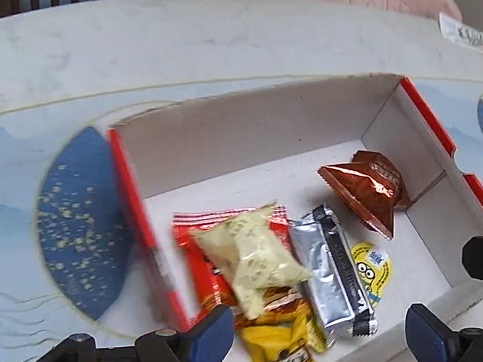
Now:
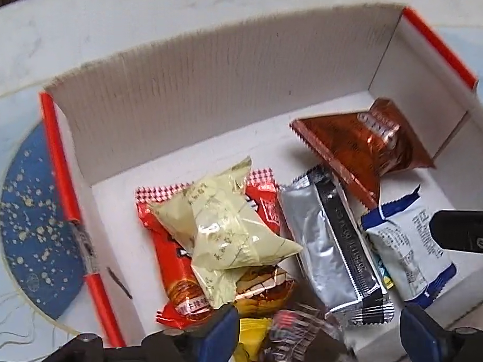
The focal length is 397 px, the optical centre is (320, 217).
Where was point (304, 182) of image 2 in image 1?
[310, 218]
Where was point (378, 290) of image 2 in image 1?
[366, 309]
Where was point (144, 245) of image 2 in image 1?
[178, 261]
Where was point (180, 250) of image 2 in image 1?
[214, 269]
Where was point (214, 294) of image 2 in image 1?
[249, 307]
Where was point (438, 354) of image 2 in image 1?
on the gripper
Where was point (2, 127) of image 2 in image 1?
[35, 138]
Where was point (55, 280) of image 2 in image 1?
[94, 286]
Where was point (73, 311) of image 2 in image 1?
[112, 315]
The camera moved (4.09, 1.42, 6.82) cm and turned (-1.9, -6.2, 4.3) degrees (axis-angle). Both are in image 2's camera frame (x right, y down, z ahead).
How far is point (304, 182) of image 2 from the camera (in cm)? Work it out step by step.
In image 1: (310, 218)
Lens distortion: small
Without the rotation = (310, 218) rotated by (1.9, 6.2, -4.3) degrees = (353, 204)
Shift in x = 353 - 304 = 49 px
Pixels from centre = 353 - 320 = 33 px
Depth = (focal length * move right - pixels from centre * move ahead) / shift = (397 * 4.09 - 33 * 6.82) / 49 = (1623.73 - 225.06) / 49 = 1398.67 / 49 = 28.5 cm
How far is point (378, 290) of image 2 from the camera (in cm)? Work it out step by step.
In image 1: (366, 309)
Lens distortion: small
Without the rotation = (366, 309) rotated by (1.9, 6.2, -4.3) degrees = (416, 292)
Shift in x = 416 - 378 = 38 px
Pixels from centre = 416 - 320 = 96 px
Depth = (focal length * move right - pixels from centre * move ahead) / shift = (397 * 4.09 - 96 * 6.82) / 38 = (1623.73 - 654.72) / 38 = 969.01 / 38 = 25.5 cm
